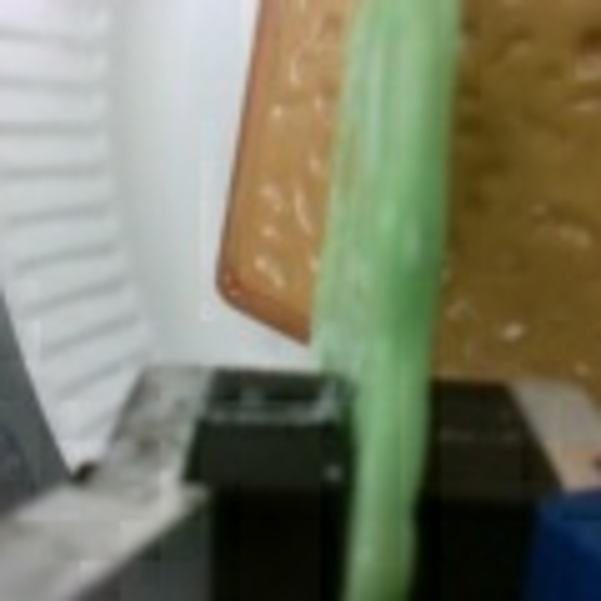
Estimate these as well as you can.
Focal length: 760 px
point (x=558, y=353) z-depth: 4.2 in
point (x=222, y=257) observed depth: 5.0 in
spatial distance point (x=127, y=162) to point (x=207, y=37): 1.1 in
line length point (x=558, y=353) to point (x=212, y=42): 3.3 in
